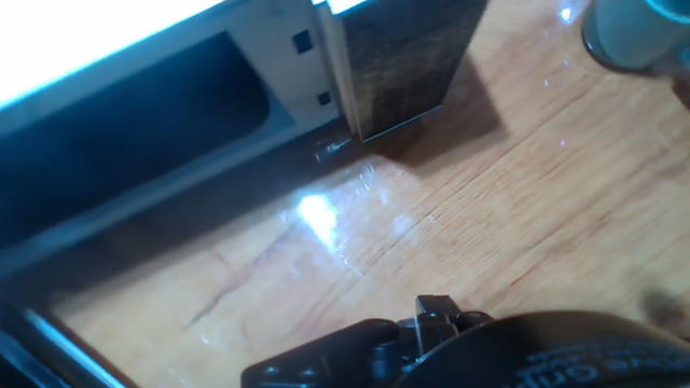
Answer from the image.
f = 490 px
> Depth reading at the spot at <189, 286>?
[A] 8 inches [B] 12 inches [C] 18 inches [D] 26 inches
[C] 18 inches
> Tell me the distance between the camera and the spot at <607, 138>.
[A] 17 inches [B] 9 inches
[A] 17 inches
> I'd like the distance from the camera to the spot at <368, 315>.
[A] 29 inches [B] 10 inches [C] 17 inches
[C] 17 inches
> What's the depth to the spot at <318, 329>?
[A] 28 inches [B] 17 inches
[B] 17 inches
> how far the spot at <368, 315> from the spot at <189, 286>
[A] 10 inches [B] 14 inches [C] 7 inches [D] 5 inches
[C] 7 inches
> please estimate depth for the spot at <305, 129>
[A] 17 inches [B] 8 inches
[A] 17 inches
> Guess how far the spot at <303, 245> is from the lens.
[A] 29 inches [B] 18 inches
[B] 18 inches
